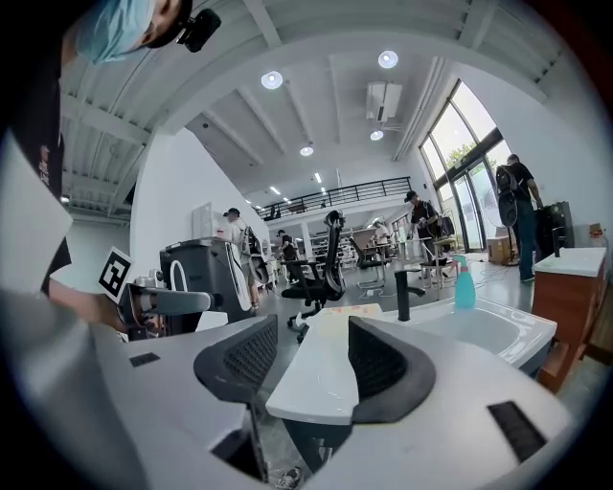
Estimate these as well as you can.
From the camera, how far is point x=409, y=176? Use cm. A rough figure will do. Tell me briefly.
Point x=409, y=176 lies at roughly 559 centimeters from the camera.
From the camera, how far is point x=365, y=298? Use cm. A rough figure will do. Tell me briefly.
Point x=365, y=298 lies at roughly 207 centimeters from the camera.
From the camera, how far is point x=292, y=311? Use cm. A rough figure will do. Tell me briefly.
Point x=292, y=311 lies at roughly 201 centimeters from the camera.
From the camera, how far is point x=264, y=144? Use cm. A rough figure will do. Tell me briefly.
Point x=264, y=144 lies at roughly 565 centimeters from the camera.
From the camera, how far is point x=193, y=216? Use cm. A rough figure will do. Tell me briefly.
Point x=193, y=216 lies at roughly 228 centimeters from the camera.
